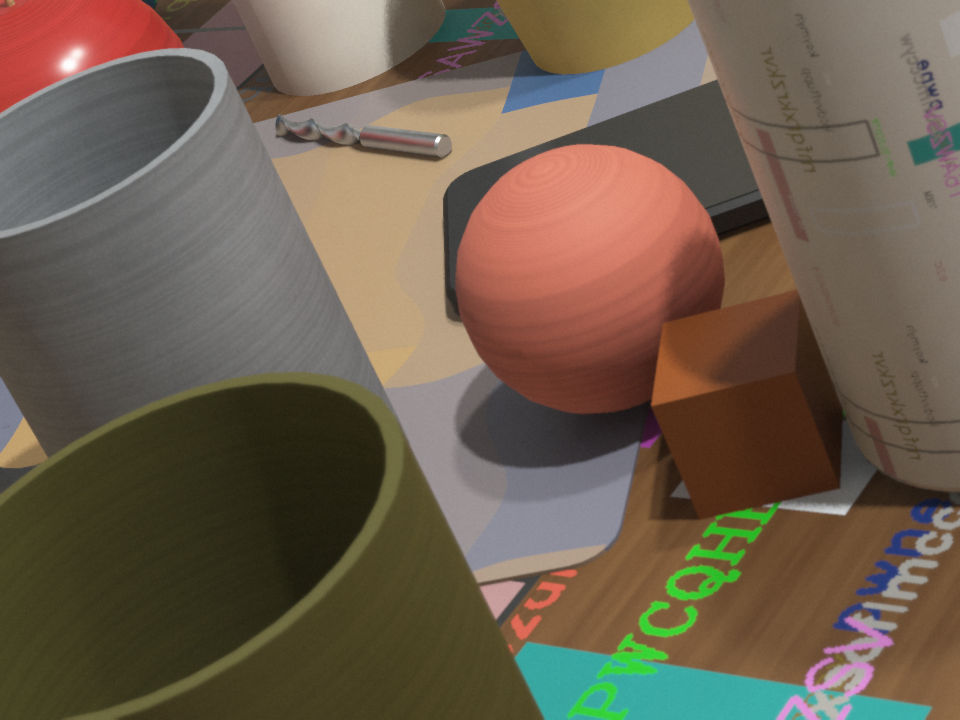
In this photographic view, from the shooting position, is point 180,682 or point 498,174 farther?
point 498,174

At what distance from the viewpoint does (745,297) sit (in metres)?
0.58

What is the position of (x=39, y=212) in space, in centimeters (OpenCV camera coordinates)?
(-10.1, -3.4, 57.7)

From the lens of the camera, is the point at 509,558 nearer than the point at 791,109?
No

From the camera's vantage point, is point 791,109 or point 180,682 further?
point 791,109

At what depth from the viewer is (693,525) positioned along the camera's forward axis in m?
0.52

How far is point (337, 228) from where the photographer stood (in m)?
0.69

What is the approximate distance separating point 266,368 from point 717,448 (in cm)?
9.9

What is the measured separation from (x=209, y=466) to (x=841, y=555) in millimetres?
129

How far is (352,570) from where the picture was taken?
378 millimetres

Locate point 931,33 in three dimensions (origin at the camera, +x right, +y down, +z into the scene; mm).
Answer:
(78, -56, 434)

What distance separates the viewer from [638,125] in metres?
0.66

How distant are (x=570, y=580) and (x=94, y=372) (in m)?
0.11

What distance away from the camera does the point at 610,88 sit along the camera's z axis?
70.1cm

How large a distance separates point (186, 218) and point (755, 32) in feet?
0.44

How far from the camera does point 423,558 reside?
0.39 meters

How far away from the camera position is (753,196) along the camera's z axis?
0.60 m
